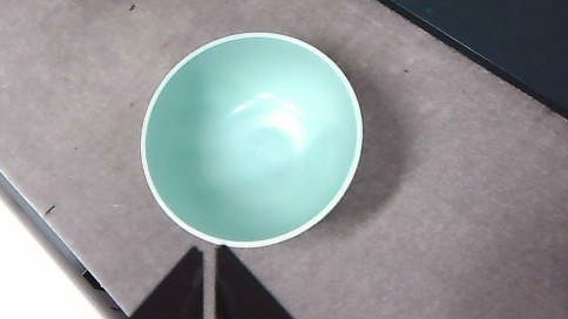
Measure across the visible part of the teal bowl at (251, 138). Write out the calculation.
True size ≈ 11.5 cm
Edge pixels: (142, 140), (362, 140)
Apparent size = 362 − 142 = 220 px
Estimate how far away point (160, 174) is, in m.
0.29
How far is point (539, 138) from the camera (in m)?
0.29
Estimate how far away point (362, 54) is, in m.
0.34
